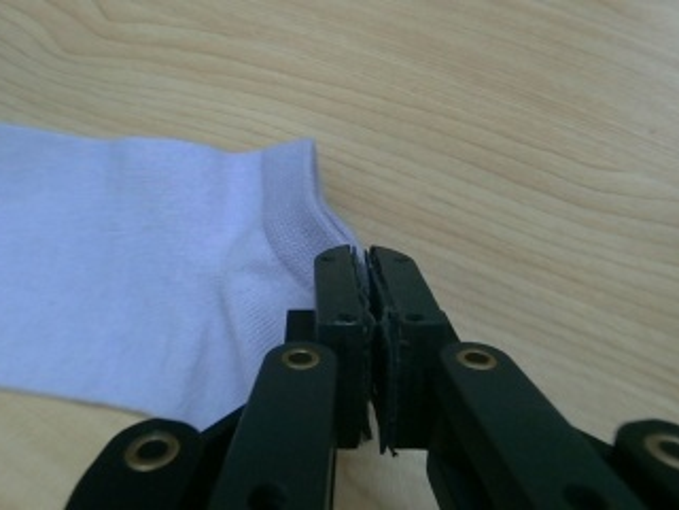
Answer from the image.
**Question:** how far away is the spot at pixel (96, 372) from the camera in this shot
Use cm.
**Answer:** 12.5

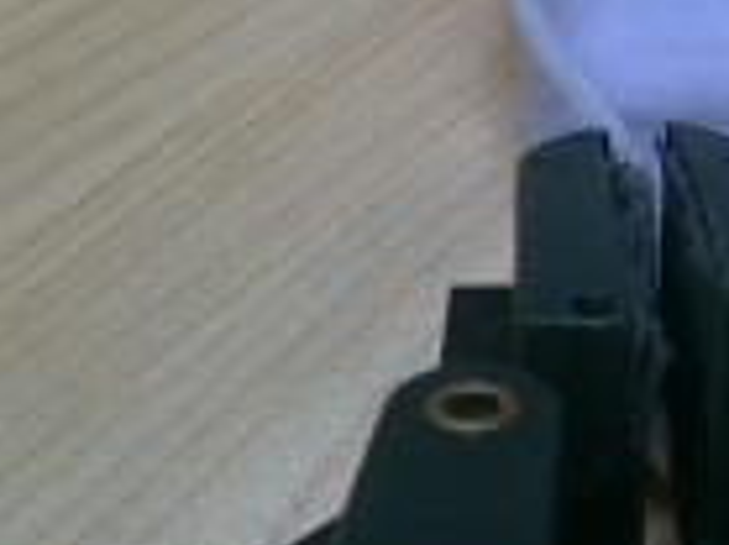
**Question:** how far away is the spot at pixel (390, 489) from the camera in this shot
Use cm.
**Answer:** 6.5

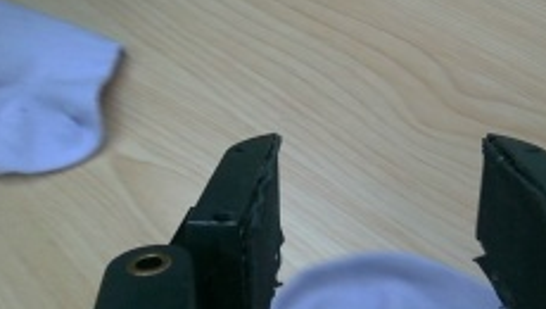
**Question:** how far away is the spot at pixel (480, 293) from the camera in this shot
Use cm.
**Answer:** 16.5

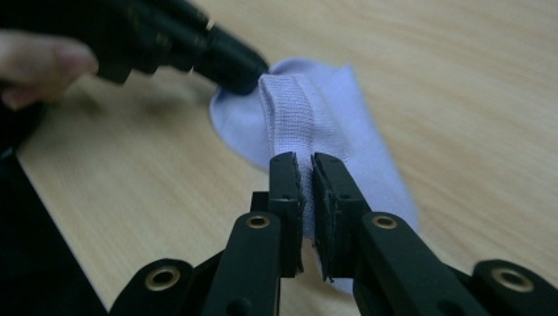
**Question:** how far away is the spot at pixel (278, 127) from the camera in this shot
Use cm.
**Answer:** 11.5

